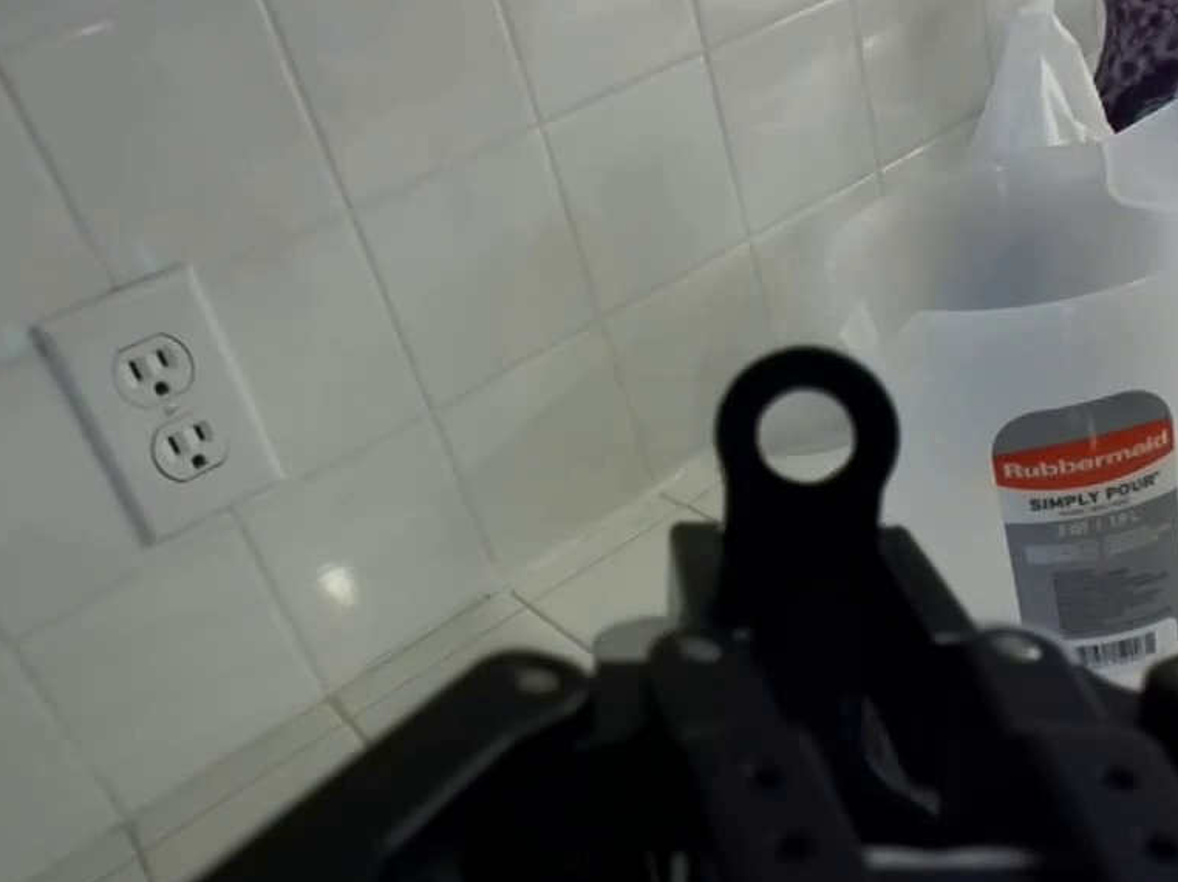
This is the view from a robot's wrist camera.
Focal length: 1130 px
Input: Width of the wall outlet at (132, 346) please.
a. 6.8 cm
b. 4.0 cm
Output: a
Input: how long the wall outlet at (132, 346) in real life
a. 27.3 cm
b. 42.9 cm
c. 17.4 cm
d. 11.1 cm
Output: d
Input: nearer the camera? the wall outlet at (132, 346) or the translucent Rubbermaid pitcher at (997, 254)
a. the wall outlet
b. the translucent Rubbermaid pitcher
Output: b
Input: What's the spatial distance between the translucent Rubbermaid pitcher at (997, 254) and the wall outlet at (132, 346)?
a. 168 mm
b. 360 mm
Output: b
